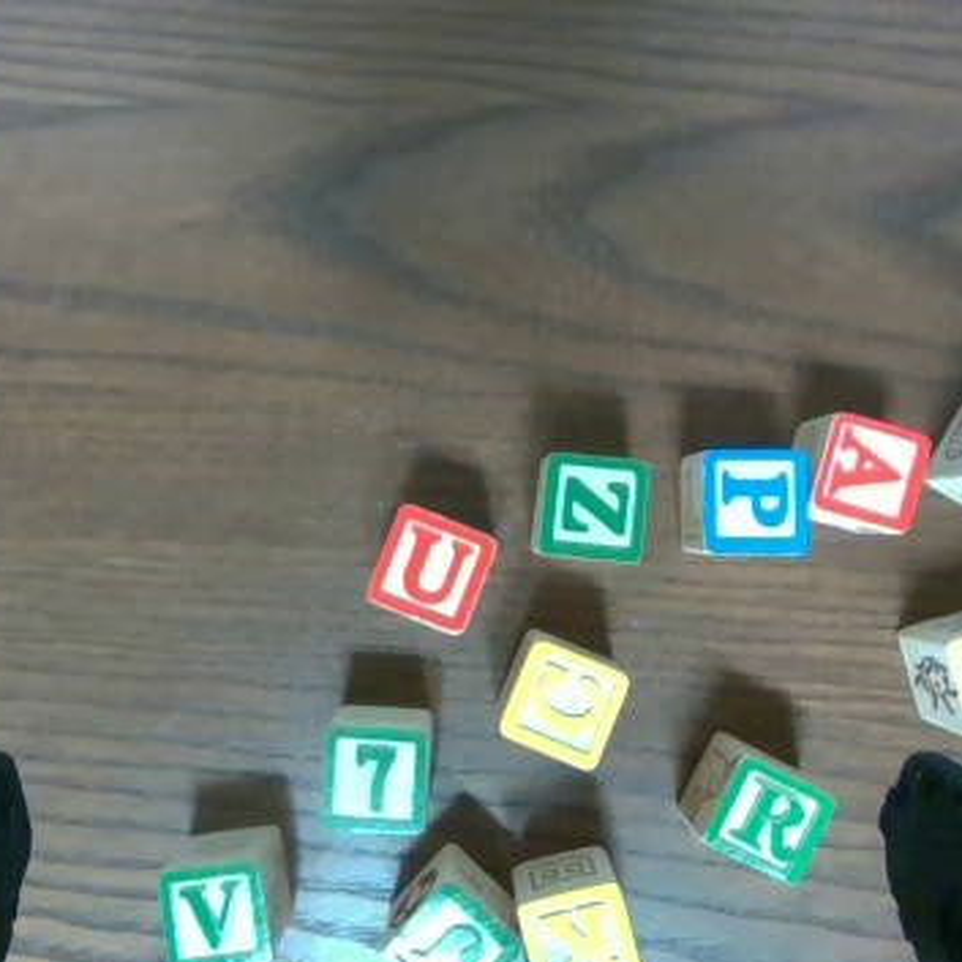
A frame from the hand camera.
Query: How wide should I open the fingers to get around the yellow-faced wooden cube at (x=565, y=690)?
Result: 3.3 cm
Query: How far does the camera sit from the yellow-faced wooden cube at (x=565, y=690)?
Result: 25.4 cm
